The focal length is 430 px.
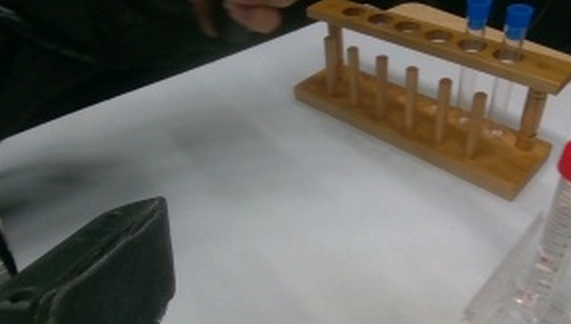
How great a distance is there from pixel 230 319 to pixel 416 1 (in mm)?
1498

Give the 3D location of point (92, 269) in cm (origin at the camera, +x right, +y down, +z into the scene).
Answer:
(-2.7, 1.6, 6.5)

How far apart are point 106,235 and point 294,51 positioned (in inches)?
19.52

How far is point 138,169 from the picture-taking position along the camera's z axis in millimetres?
402

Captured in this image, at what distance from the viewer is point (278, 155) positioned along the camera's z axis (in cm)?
39.1

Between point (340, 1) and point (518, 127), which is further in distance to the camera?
point (340, 1)

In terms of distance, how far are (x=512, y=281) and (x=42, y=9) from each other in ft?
1.016

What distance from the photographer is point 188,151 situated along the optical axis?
1.357ft

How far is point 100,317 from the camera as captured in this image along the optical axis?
0.217 ft

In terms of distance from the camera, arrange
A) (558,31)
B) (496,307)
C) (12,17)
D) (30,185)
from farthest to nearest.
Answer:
(558,31)
(30,185)
(12,17)
(496,307)

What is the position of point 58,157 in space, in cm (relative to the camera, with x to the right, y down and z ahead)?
(-20.9, -0.4, 43.2)

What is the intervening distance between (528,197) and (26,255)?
379mm

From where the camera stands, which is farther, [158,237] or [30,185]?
[30,185]

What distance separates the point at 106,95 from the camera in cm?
53.0

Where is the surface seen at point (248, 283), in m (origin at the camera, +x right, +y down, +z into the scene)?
(-0.024, 0.081, 0.289)

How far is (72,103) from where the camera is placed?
519 millimetres

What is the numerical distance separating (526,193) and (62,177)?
39.2 centimetres

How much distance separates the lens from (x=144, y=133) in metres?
0.446

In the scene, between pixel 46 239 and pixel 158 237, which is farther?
pixel 46 239

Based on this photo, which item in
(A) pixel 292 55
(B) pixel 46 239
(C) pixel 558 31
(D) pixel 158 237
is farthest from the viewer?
(C) pixel 558 31

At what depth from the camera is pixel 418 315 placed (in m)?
0.251

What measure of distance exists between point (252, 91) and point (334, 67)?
0.360ft

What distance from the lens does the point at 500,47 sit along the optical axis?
1.011 feet
